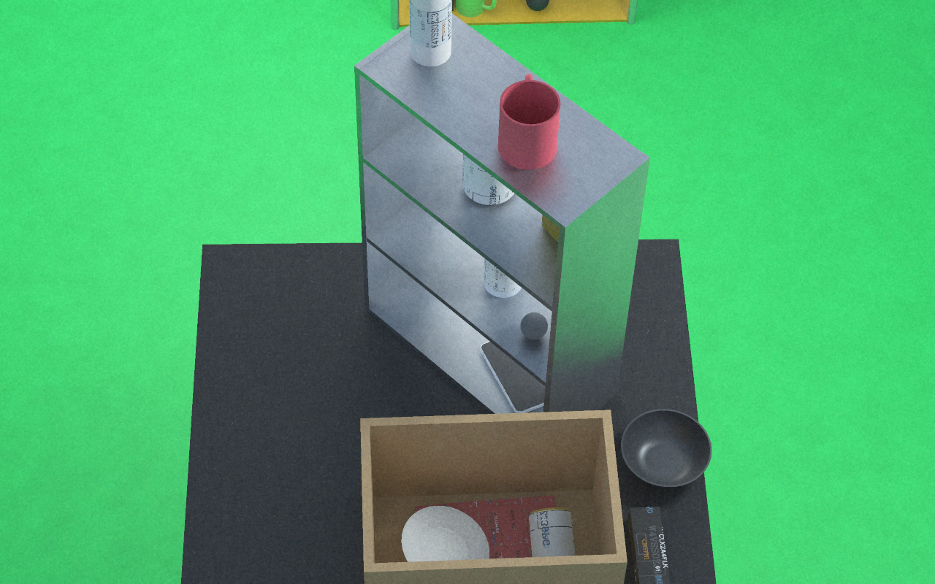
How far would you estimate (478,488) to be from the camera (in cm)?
319.1

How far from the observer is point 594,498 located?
10.491 ft

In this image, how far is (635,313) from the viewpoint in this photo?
3.420 metres

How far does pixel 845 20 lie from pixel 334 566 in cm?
230.9

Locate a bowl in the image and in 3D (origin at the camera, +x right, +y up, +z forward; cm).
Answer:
(666, 448), at (32.4, -25.5, 326.0)

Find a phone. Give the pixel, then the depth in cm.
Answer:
[513,380], 331.4 cm

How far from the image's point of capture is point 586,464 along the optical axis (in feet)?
10.330

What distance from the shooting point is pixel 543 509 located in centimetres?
306.6

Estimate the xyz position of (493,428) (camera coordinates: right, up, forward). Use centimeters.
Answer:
(3.9, -20.8, 304.7)

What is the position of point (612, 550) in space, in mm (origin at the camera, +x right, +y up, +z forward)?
(214, -381, 2957)

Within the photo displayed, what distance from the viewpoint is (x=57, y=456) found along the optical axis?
4.093 m

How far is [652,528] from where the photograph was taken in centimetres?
313.4

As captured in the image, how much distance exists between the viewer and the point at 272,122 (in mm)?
4621

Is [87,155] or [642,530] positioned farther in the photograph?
[87,155]

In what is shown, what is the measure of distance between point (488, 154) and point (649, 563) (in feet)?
2.355

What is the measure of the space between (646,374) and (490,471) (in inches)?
14.07

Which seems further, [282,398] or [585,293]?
[282,398]

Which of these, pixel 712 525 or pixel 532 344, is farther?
pixel 712 525

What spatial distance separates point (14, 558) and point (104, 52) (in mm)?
1345
